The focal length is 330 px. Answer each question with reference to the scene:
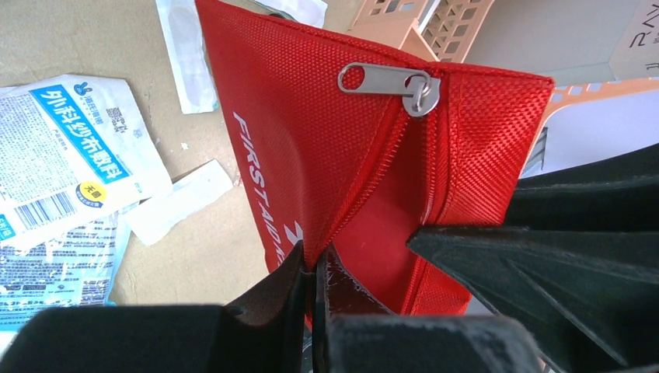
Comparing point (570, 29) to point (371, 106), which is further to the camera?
point (570, 29)

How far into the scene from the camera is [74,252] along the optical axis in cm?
24.1

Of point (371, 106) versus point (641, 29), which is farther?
point (641, 29)

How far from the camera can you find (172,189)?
28.0cm

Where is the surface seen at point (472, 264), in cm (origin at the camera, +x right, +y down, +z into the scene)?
(5.1, 2.8, 12.2)

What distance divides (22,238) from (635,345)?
309 mm

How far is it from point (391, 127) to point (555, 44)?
279 mm

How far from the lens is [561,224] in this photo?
12.8cm

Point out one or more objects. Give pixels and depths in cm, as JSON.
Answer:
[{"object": "red pouch", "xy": [311, 140], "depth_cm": 11.7}]

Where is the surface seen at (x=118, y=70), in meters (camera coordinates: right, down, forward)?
(-0.157, -0.087, 0.241)

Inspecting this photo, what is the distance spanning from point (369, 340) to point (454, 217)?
3.95 inches

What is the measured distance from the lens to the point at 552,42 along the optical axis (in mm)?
292

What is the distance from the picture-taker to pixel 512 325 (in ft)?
0.109

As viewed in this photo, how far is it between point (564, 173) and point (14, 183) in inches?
11.65

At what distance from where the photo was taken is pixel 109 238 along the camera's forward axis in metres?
0.255

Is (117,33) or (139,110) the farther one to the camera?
(139,110)

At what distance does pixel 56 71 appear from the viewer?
22.1 centimetres

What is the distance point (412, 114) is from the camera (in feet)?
0.317
